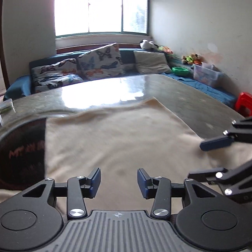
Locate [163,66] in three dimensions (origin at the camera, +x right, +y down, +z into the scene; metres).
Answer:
(0.614, -0.974, 2.172)

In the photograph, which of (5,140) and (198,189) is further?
(5,140)

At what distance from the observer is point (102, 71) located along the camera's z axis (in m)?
1.86

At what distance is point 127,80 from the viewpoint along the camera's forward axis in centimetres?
58.1

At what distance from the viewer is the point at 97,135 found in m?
0.27

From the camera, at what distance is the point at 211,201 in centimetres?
6.2

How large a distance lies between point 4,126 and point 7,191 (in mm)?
230

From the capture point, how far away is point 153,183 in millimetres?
103

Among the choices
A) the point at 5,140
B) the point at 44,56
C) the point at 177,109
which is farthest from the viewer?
the point at 44,56

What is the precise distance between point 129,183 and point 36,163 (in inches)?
6.34

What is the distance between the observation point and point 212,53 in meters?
1.75

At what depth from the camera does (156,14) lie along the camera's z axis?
2.42 meters

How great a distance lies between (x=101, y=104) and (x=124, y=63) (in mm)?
1951

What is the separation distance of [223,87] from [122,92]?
80.73 inches

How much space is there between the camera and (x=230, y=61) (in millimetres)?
1520

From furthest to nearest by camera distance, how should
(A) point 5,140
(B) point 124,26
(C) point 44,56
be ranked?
(B) point 124,26
(C) point 44,56
(A) point 5,140

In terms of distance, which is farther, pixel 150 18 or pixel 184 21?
pixel 150 18

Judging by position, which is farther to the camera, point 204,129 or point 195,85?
point 195,85

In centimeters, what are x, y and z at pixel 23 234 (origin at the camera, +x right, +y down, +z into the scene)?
(-4.2, 4.4, 3.5)

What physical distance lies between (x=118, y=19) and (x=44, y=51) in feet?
5.75

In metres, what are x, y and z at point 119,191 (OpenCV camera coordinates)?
(-0.007, 0.082, 0.170)

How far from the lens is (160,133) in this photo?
0.28 metres

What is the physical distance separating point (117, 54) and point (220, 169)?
6.886 feet
